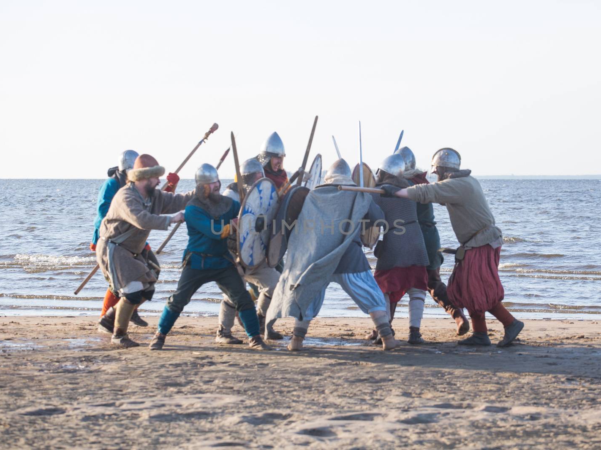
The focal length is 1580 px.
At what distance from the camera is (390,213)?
39.4 feet

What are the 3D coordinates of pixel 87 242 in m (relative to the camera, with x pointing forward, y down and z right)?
(39.30, 0.43, -5.31)

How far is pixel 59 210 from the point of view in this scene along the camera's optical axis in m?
75.9

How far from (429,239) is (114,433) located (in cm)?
584

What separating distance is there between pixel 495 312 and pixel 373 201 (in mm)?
1216

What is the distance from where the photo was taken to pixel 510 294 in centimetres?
2121

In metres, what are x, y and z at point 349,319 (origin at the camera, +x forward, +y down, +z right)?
(16.76, 1.00, 0.52)

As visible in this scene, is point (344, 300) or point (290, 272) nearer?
point (290, 272)

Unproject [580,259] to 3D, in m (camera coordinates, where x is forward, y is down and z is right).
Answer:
(30.85, 0.67, 5.47)

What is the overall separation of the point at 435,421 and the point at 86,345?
4945mm

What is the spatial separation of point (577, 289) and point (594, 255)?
9851 millimetres

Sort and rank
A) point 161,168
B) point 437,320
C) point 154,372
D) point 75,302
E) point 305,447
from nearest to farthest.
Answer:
point 305,447 → point 154,372 → point 161,168 → point 437,320 → point 75,302

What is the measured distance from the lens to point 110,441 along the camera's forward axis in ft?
22.5

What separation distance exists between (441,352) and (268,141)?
94.0 inches

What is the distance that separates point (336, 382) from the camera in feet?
30.0

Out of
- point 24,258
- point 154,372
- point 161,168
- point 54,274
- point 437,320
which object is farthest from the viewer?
point 24,258

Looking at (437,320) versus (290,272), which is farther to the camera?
(437,320)

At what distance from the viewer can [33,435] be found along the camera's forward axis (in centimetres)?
701

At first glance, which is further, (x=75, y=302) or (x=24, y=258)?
(x=24, y=258)

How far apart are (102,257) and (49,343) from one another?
3.57ft

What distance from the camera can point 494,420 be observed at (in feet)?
24.5

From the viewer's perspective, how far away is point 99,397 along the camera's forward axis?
330 inches

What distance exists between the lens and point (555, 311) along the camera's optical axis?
1864 centimetres
